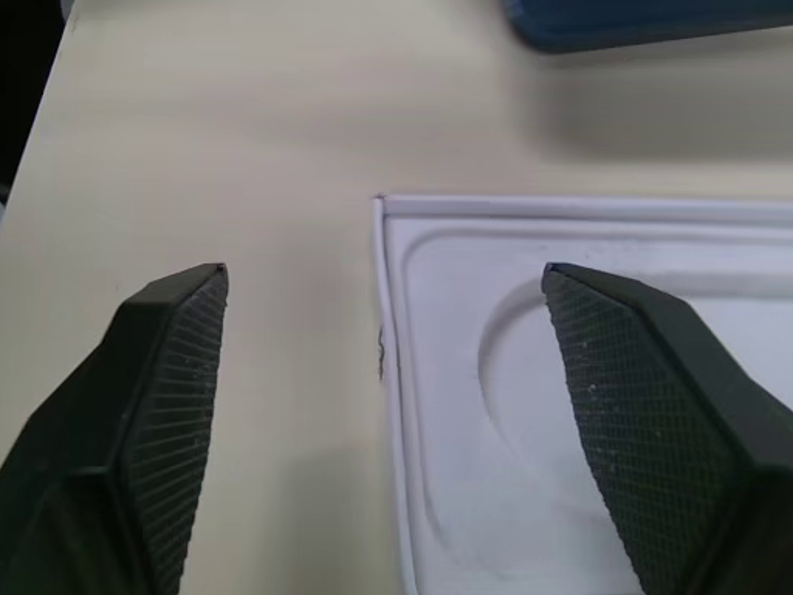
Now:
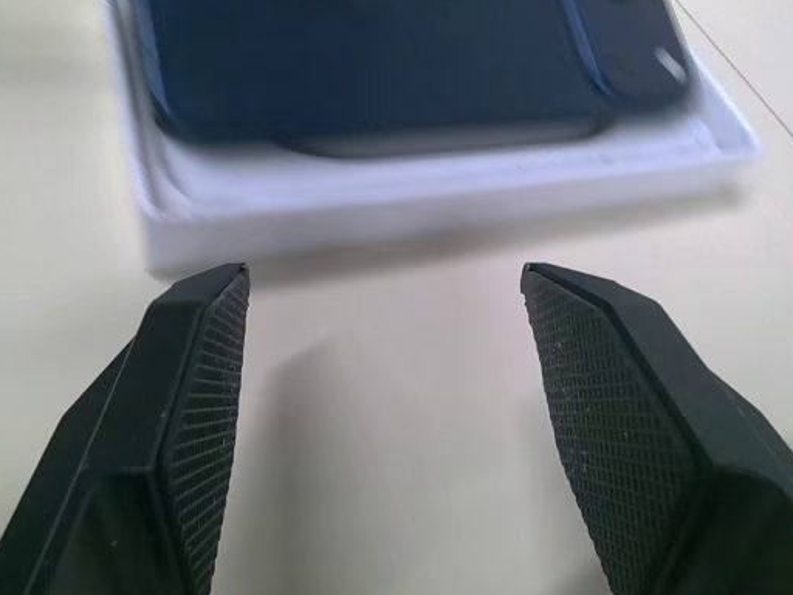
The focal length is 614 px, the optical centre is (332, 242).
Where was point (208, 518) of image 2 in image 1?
on the gripper
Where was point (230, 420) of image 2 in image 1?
on the gripper
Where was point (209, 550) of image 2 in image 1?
on the gripper
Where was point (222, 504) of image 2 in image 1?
on the gripper
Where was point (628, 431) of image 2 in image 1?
on the gripper
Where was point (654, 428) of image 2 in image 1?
on the gripper
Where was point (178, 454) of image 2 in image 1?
on the gripper
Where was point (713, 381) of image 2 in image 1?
on the gripper
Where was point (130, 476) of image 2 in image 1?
on the gripper
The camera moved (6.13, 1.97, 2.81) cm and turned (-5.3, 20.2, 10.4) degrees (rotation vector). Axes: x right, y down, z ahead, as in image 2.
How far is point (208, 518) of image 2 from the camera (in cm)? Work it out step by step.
In image 1: it moves with the camera, so can't triangulate
Depth by eye ≈ 7.3 cm
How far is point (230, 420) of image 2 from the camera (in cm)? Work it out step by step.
In image 1: it moves with the camera, so can't triangulate
Depth by eye ≈ 8.5 cm
